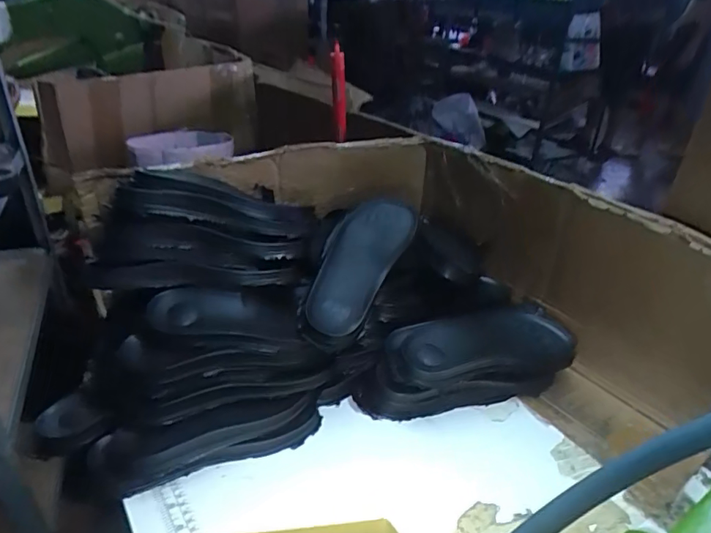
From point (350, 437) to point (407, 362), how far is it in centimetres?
10.9

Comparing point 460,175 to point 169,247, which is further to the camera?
point 460,175

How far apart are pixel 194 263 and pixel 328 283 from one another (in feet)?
0.52

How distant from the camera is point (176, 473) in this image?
495 millimetres

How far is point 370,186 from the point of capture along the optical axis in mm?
783

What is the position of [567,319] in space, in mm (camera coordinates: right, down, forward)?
(282, 71, 664)

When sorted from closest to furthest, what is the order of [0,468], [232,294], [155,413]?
[155,413] → [232,294] → [0,468]

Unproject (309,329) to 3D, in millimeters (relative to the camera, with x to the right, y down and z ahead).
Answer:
(-51, 70, 552)

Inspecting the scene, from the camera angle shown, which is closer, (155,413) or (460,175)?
(155,413)

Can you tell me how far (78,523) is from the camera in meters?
1.08

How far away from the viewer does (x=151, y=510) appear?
1.559 ft

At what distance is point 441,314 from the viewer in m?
0.63

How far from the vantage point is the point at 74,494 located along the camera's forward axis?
3.565 feet

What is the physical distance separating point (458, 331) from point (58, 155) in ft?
3.52

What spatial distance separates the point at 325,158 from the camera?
2.465 feet

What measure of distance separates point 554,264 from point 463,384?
212 millimetres

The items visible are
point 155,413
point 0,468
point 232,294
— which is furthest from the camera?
point 0,468

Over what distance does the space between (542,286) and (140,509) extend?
54.9 centimetres

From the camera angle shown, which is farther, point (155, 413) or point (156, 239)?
point (156, 239)

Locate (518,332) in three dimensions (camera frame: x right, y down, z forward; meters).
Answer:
(0.207, 0.084, 0.633)

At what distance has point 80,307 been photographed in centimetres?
139.2

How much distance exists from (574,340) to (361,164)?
1.293ft

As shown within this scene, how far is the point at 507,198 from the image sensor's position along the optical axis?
2.253 feet
